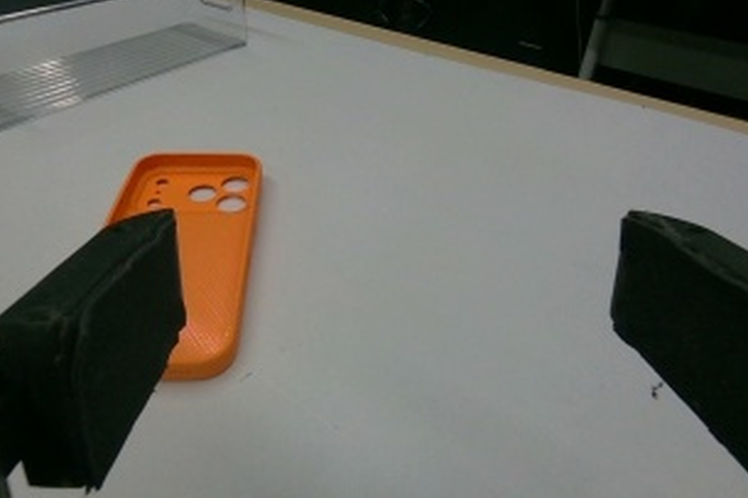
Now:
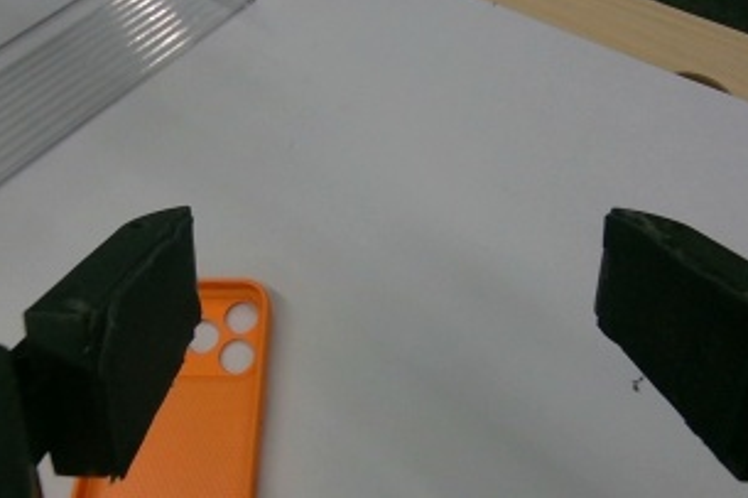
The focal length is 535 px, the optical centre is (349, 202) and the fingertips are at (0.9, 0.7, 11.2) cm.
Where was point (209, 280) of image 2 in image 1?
[209, 154]
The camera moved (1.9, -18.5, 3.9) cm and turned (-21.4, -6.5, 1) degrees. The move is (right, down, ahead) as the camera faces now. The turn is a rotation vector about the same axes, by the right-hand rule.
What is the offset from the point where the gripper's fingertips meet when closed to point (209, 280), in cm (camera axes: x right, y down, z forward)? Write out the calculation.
Match in image 1: (209, 154)
Lens distortion: small
Without the rotation = (209, 154) rotated by (21.4, 6.5, -1) degrees = (258, -59)
Disparity in y = -59 - 280 = -339 px
Pixels from centre = -59 - 202 = -261 px
Depth = (focal length × move down - pixels from centre × move ahead) / disparity = (535 × (-18.5) - (-261) × 3.9) / (-339) = (-9897.5 - (-1017.9)) / (-339) = -8879.6 / (-339) = 26.2 cm
Right of the camera = (x - centre x) × depth / focal length = (209 - 349) × 26.2 / 535 = -6.9 cm
Down from the camera = (y - centre y) × depth / focal length = (280 - 202) × 26.2 / 535 = 3.8 cm
From the fingertips = (right, down, depth) - fingertips = (-6.9, 3.8, 26.2) - (0.9, 0.7, 11.2) = (-7.8, 3.1, 15.0) cm
Between the fingers? no
